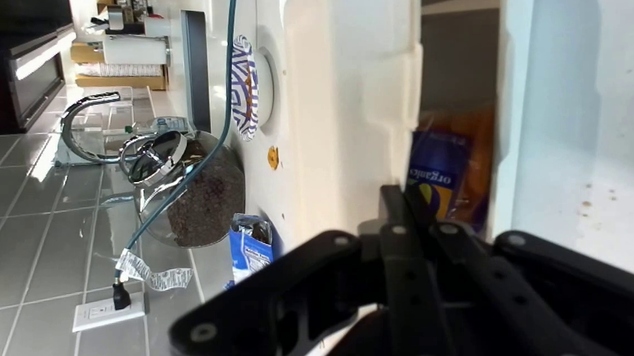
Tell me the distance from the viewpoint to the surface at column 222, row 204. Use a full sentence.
Relative to the camera, the surface at column 222, row 204 sits at a depth of 80.5 cm.

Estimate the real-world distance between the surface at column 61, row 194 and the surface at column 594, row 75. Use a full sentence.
The surface at column 61, row 194 and the surface at column 594, row 75 are 138.8 cm apart.

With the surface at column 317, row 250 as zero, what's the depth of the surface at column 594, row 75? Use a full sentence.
The additional distance from the camera to the surface at column 594, row 75, beyond the surface at column 317, row 250, is 6.0 cm.

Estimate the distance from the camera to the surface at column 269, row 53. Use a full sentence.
The camera is separated from the surface at column 269, row 53 by 56.7 cm.

